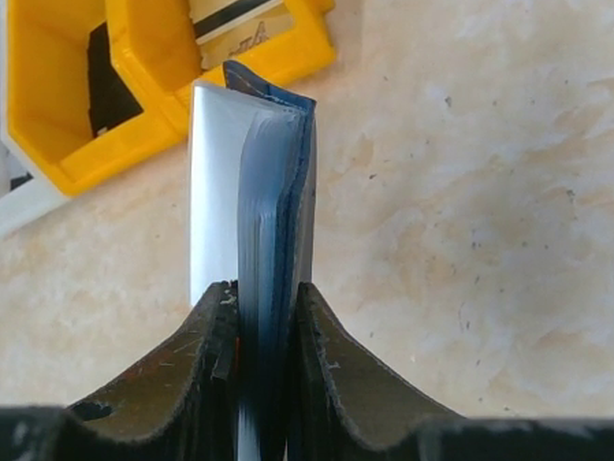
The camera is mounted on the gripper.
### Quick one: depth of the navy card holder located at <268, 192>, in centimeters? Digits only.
11.0

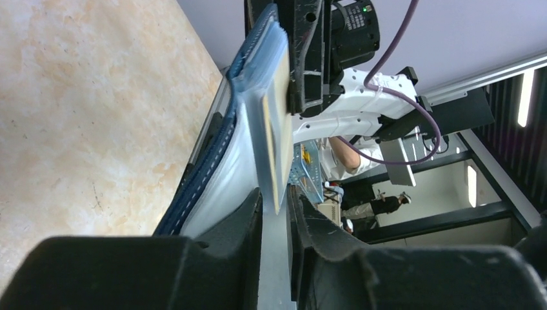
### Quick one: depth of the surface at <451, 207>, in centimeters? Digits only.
404.8

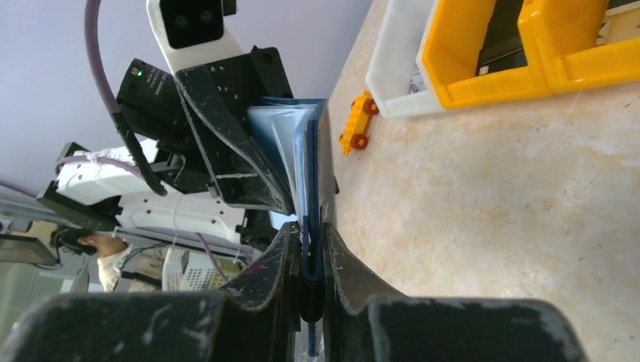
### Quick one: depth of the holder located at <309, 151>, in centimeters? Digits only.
11.5

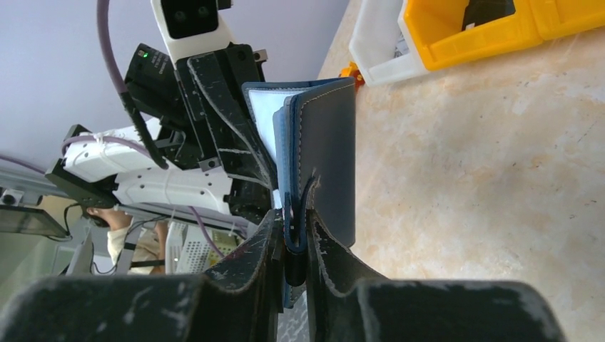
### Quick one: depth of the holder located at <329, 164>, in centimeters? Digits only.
16.0

